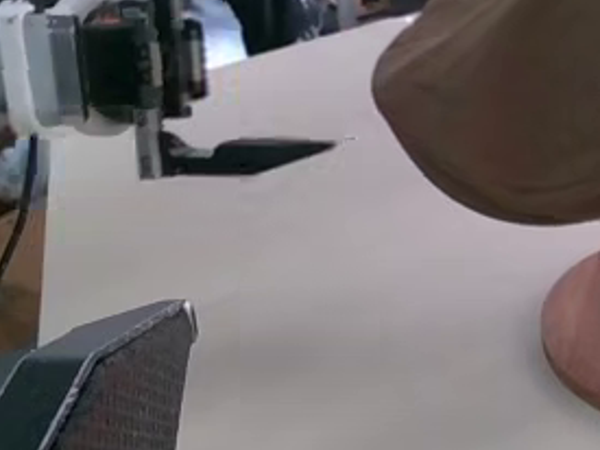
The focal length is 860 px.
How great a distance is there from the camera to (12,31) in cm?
35.9

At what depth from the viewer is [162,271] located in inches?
24.26

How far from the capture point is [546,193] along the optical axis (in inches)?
13.63

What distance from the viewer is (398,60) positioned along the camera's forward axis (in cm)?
39.4

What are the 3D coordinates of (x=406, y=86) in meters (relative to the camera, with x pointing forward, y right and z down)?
(0.378, 0.047, -0.060)

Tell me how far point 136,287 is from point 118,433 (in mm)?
541

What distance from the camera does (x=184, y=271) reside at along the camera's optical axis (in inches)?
23.99

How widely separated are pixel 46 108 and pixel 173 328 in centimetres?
28.6

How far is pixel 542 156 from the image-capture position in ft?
1.12

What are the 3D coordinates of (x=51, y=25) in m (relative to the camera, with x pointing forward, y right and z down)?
(0.366, -0.101, -0.081)

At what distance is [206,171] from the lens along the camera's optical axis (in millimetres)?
440

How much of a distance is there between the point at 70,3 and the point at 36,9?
2.3 centimetres

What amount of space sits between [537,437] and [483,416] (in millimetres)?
32

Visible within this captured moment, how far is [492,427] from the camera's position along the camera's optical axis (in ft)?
1.46

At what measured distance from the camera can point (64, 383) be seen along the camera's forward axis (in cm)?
7.4

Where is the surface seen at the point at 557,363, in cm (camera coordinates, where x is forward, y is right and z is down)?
(45.9, 14.1, 7.6)
